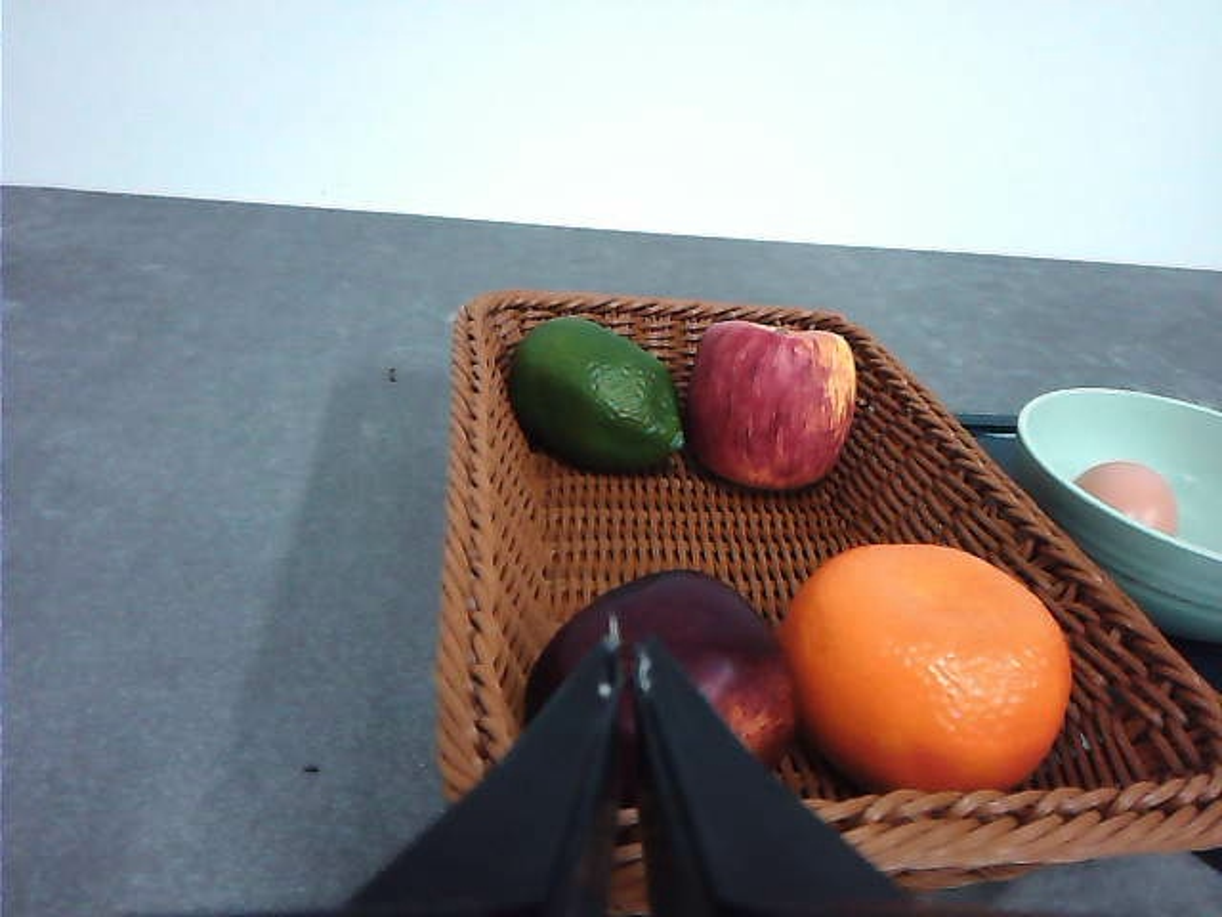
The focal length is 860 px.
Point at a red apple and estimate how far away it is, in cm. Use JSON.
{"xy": [770, 390], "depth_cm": 34.0}
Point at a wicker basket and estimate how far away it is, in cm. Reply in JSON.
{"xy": [541, 533], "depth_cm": 33.1}
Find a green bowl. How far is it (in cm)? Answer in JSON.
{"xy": [1075, 428], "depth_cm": 39.3}
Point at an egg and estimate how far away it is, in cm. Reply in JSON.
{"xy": [1135, 488], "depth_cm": 35.7}
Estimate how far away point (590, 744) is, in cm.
9.5
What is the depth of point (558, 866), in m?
0.074
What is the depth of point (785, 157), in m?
0.711
